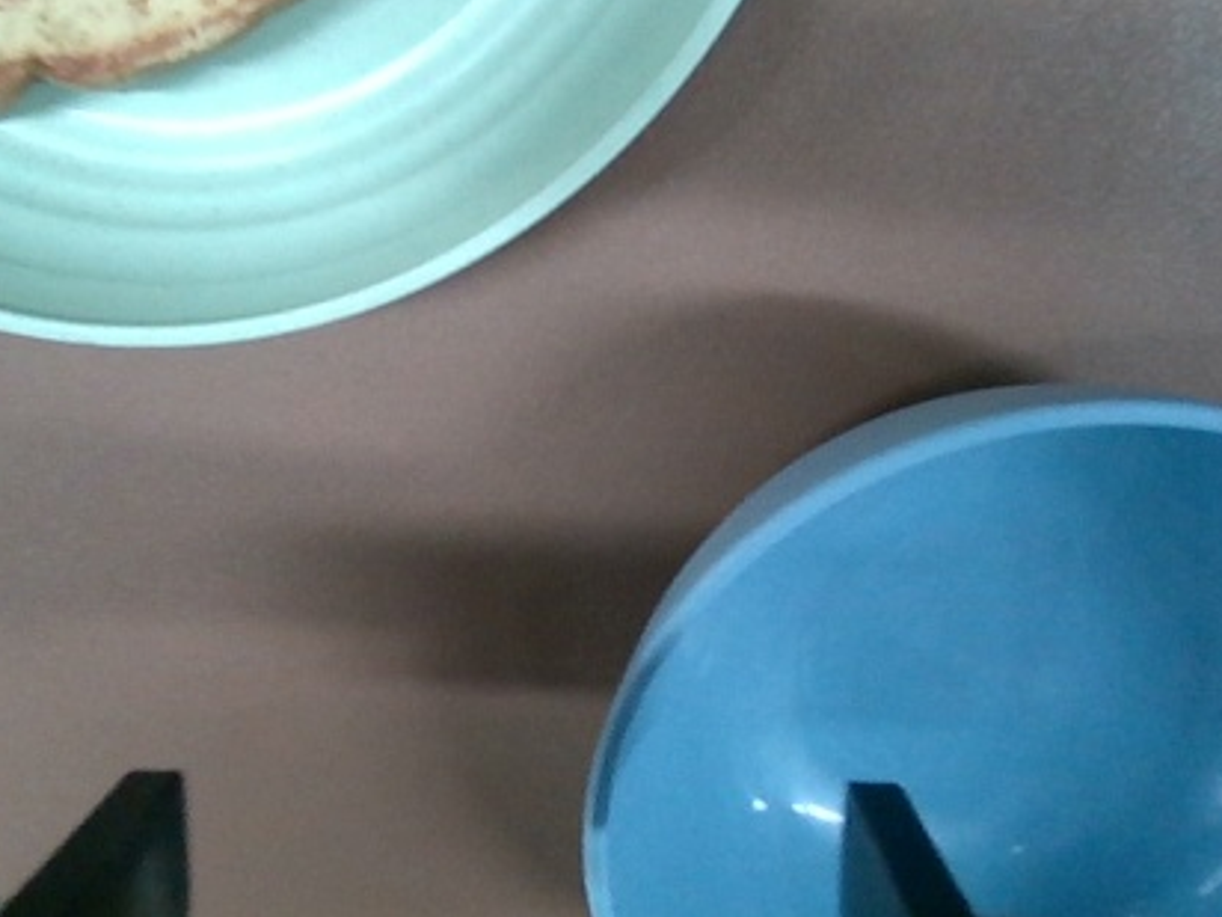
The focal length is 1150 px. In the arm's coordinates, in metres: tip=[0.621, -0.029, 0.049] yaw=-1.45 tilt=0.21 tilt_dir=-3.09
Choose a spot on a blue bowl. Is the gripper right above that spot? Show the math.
Blue bowl: at (1181, 666)
Where the gripper would land: (537, 656)
Gap right in the picture ~ 0.113 m
Gap up in the picture ~ 0.005 m
Picture right, in the arm's axes = (cos(yaw), sin(yaw)) = (cos(-1.45), sin(-1.45)) = (0.121, -0.993)
Picture up, in the arm's axes = (-sin(yaw), cos(yaw)) = (0.993, 0.121)
Move = gap right * picture right + gap up * picture up = 0.113 * (0.121, -0.993) + 0.005 * (0.993, 0.121) = (0.019, -0.112) m
New position = tip + move = (0.621, -0.029) + (0.019, -0.112) = (0.640, -0.141) m
Length of the move = sqrt(0.019**2 + (-0.112)**2) = 0.114 m
Lined up (within 0.02 m)? 0.114 >= 0.02, so no
